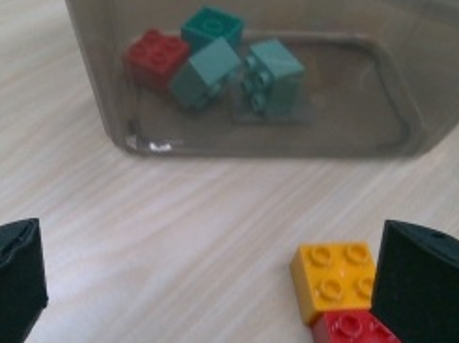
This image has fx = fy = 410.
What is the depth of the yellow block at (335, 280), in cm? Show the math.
Actual size: about 2.8 cm
Endpoints: (327, 245), (342, 308)
Apparent size = sqrt((342 - 327)^2 + (308 - 245)^2) = 65 px
Depth = focal length * actual size / apparent size = 410 * 2.8 / 65 = 17.7 cm
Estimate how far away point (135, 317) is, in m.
0.186
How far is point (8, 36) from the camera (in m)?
0.312
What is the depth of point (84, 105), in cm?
26.7
